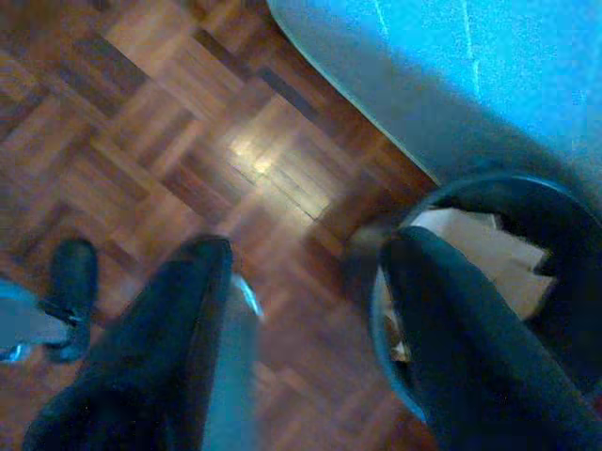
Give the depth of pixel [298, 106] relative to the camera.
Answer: The depth is 65.1 cm.
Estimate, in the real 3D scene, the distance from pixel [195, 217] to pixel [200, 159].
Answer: Roughly 9.8 cm in a straight line.
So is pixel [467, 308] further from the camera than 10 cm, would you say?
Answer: No.
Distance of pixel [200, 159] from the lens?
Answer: Roughly 62.6 cm from the viewpoint.
